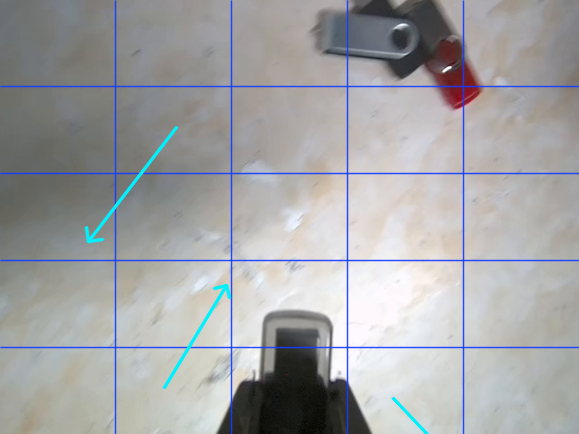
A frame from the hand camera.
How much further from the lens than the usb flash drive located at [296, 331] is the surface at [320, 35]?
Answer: by 92 mm
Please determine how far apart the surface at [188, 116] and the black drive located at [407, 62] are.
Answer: About 117 mm, straight-line.
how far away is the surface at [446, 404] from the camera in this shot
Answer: Roughly 202 mm.
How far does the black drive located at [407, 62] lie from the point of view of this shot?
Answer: Close to 176 mm.
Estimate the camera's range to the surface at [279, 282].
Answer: It's roughly 187 mm from the lens.
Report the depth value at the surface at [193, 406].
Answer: Roughly 192 mm from the viewpoint.
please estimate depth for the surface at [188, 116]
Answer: 175 mm.
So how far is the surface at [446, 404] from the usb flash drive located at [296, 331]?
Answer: 168 mm or so.
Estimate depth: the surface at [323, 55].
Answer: Somewhere near 176 mm.
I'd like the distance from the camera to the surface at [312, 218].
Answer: The depth is 185 mm.
